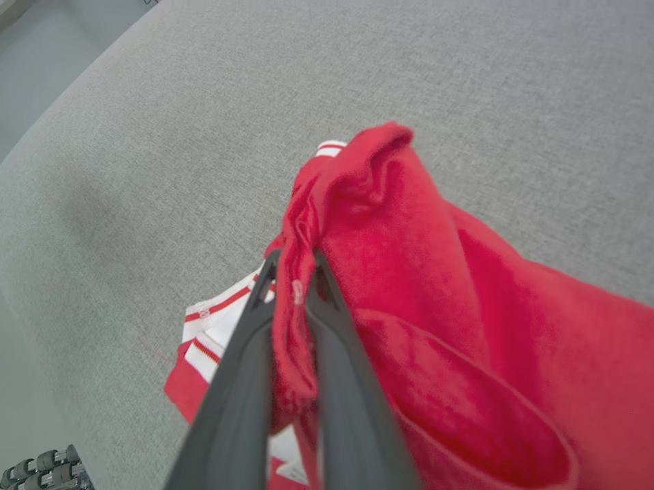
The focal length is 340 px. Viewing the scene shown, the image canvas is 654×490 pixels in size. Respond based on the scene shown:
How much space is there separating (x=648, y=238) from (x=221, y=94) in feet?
0.90

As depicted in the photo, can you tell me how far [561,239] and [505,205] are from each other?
0.03 meters

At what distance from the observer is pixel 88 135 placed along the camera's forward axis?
0.28 meters

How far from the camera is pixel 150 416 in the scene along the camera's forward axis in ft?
0.56

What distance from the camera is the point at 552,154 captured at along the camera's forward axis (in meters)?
0.17

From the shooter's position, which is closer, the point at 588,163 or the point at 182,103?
the point at 588,163

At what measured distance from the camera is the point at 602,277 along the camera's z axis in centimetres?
14.3

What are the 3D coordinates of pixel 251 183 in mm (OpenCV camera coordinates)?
(-48, -40, 209)

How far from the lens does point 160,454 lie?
0.16 meters

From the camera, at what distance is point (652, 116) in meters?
0.17

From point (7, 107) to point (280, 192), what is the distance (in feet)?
7.50

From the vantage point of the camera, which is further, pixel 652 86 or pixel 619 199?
pixel 652 86

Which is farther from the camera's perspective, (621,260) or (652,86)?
(652,86)

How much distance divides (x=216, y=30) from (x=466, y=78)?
0.803ft

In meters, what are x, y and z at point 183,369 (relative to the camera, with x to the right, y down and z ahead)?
(-0.071, 0.061, 0.159)

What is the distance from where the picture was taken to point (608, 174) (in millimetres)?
161

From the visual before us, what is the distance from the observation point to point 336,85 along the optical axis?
0.23 meters
